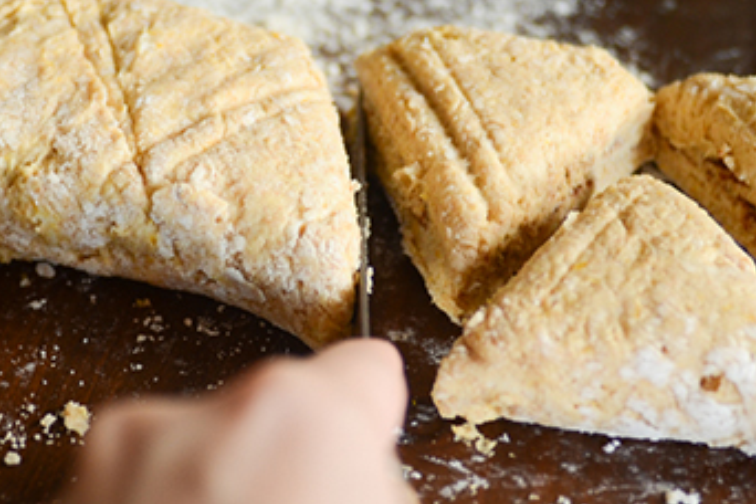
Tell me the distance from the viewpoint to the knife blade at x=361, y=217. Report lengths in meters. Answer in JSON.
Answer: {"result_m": 0.438}
